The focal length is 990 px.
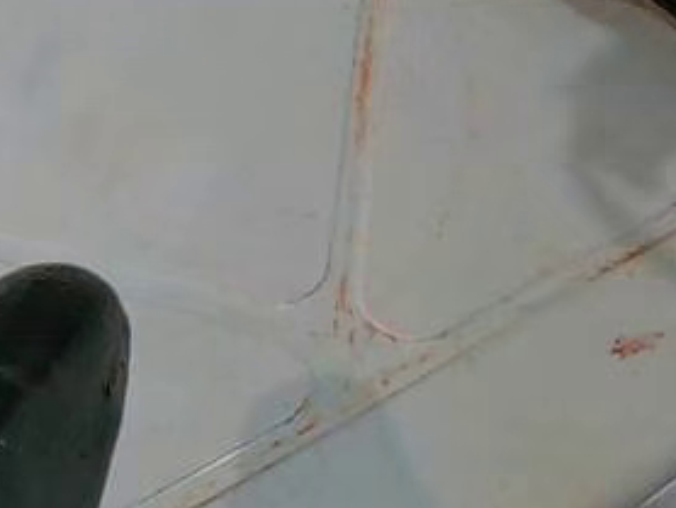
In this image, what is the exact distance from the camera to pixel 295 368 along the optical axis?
0.479 feet

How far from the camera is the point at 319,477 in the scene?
0.443 ft

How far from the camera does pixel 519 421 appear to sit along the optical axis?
5.65 inches

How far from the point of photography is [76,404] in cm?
8.6

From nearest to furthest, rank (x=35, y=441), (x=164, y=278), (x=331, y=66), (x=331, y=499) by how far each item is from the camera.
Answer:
(x=35, y=441) < (x=331, y=499) < (x=164, y=278) < (x=331, y=66)

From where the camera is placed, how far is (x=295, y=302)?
154 mm

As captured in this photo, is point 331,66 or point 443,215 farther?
point 331,66

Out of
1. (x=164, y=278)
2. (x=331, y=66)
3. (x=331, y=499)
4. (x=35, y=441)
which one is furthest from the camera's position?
(x=331, y=66)

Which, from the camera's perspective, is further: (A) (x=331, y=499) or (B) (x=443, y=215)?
(B) (x=443, y=215)

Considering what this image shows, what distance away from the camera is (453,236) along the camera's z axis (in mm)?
165

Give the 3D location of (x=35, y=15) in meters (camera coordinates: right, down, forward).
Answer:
(-0.058, -0.046, 0.192)

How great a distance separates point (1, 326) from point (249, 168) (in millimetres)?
90

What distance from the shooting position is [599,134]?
0.600ft

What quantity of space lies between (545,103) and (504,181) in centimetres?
2.3

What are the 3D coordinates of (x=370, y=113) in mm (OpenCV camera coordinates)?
(6, -26, 182)

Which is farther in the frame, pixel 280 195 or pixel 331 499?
pixel 280 195

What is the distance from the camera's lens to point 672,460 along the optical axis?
143mm

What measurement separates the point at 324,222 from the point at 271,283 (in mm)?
16

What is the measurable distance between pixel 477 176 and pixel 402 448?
2.22 inches

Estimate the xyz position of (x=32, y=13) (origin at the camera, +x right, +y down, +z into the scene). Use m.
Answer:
(-0.059, -0.047, 0.193)

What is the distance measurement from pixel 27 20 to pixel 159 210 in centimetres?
5.6

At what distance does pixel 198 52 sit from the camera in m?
0.19
